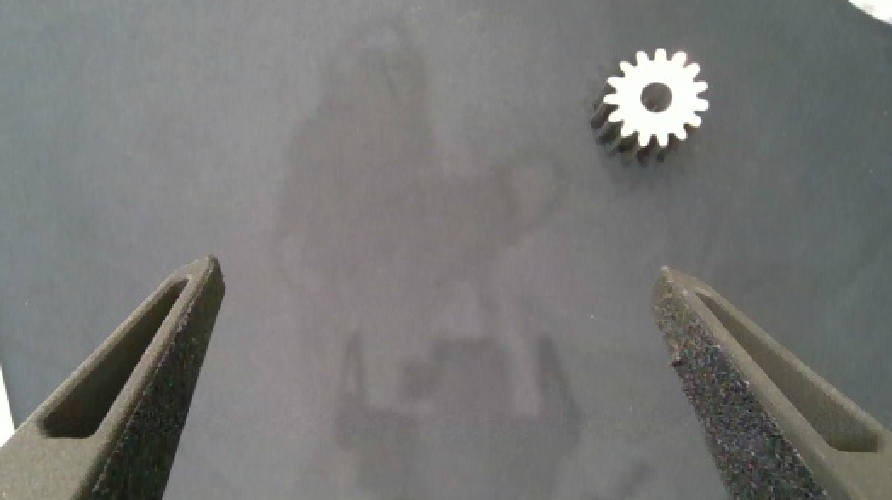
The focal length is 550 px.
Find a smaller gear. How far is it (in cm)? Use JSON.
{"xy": [651, 107], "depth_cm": 29.4}
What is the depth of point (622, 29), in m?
0.31
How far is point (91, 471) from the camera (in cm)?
7.1
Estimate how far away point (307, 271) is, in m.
0.33
